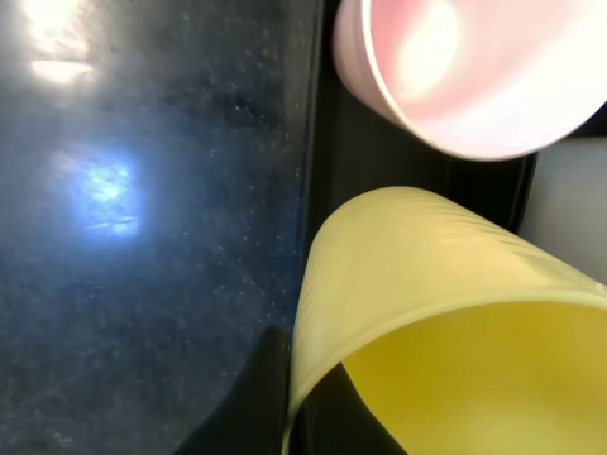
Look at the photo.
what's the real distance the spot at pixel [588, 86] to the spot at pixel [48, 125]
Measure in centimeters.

approx. 20 cm

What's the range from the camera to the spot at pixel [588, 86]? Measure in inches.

approx. 5 in

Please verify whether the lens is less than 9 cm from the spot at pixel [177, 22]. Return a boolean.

false

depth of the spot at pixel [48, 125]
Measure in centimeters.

approx. 17 cm

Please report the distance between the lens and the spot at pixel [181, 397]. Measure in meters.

approx. 0.23 m

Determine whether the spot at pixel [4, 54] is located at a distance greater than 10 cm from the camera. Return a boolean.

true

